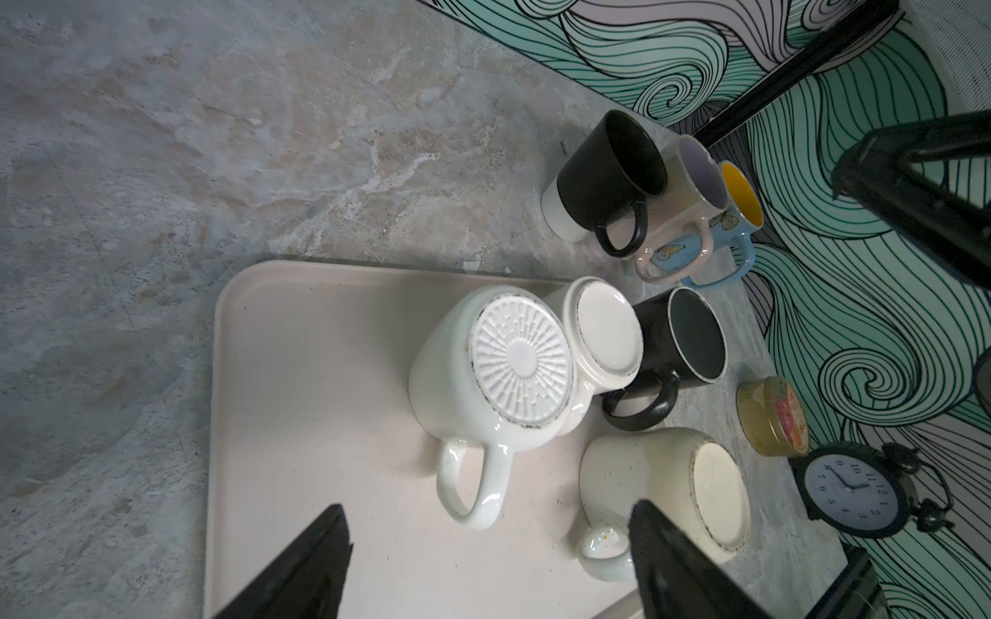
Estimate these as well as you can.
Relative to where the hand is now, is the black mug at (x=614, y=173) left or right?
Answer:
right
Quick check: fingertips to the white mug at (x=493, y=366), along the approach axis, how far, in cm?
Answer:
around 9.6 centimetres
Forward gap along the tool axis between gripper tips and the black mug at (x=614, y=173), in cm?
Answer:
around 26.7 centimetres
Tell me the up/down offset of the black mug at (x=614, y=173) relative to the end effector's line of sight in the wrist image. Use cm.
Answer:
up 5.8 centimetres
